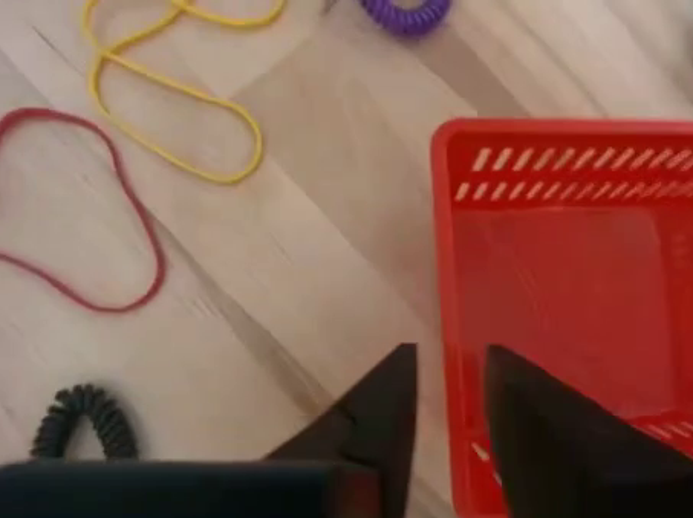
(1) The black coil at column 80, row 420 stays put; if you carried the red basket at column 617, row 136 there, would you move it right or left across the image?
Options: right | left
Solution: left
(2) i'm wondering: would 2 centimetres forward take the fingertips past the black coil at column 80, row 420?
Options: No | Yes
Solution: No
(3) From what you can see on screen, is the black coil at column 80, row 420 up or down from the red basket at column 617, row 136?
Options: down | up
Solution: down
